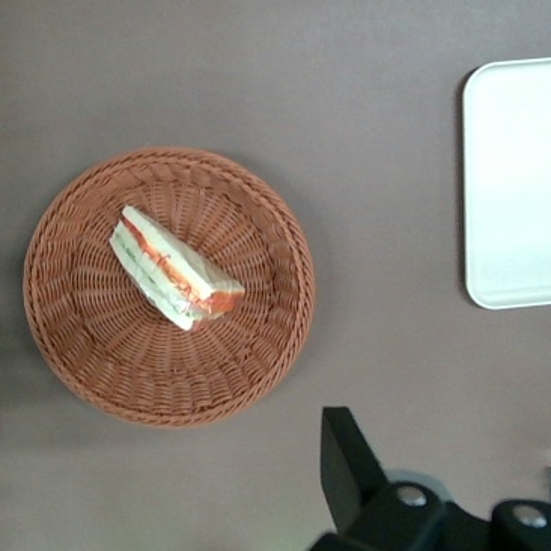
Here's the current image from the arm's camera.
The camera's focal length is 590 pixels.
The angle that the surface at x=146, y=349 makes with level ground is 2 deg.
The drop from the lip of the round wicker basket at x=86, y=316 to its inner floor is 4.4 cm.
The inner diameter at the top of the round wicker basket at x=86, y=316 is 27.2 cm.
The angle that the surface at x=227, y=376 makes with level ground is 46 deg.
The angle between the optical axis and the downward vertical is 16 deg.
